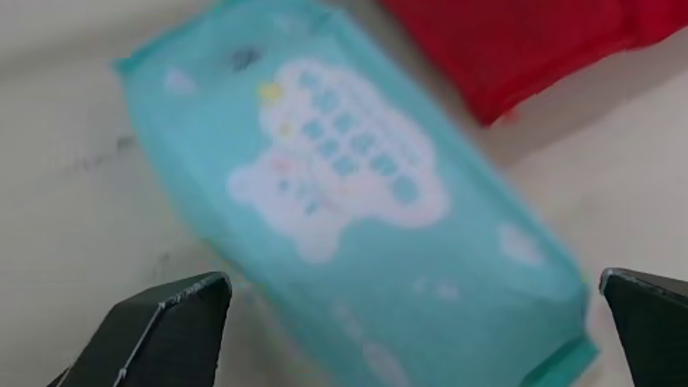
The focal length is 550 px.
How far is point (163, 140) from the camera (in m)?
0.104
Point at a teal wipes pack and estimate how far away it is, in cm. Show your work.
Location: (356, 204)
Opposite edges: (277, 311), (468, 140)
Span in the image = √((468 - 277)² + (311 - 140)²) = 256 px
True span ≈ 4.8 cm
Depth = focal length × true span / span in the image = 550 × 4.8 / 256 = 10.3 cm
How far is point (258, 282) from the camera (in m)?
0.098
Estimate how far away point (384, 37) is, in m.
0.131
